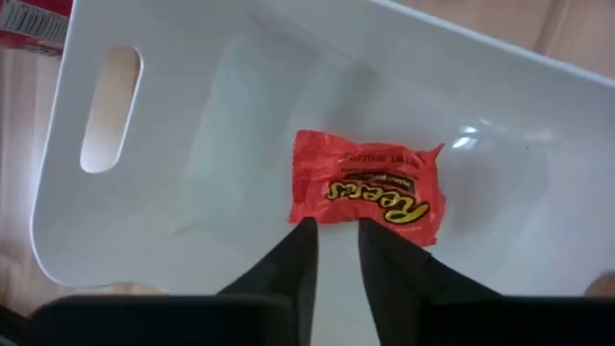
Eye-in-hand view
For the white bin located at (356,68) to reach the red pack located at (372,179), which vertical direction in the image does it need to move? down
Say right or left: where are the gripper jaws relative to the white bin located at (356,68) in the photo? left
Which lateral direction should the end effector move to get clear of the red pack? left
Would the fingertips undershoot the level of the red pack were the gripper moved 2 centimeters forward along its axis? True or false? true
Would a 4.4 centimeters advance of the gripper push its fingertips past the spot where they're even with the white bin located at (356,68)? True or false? false
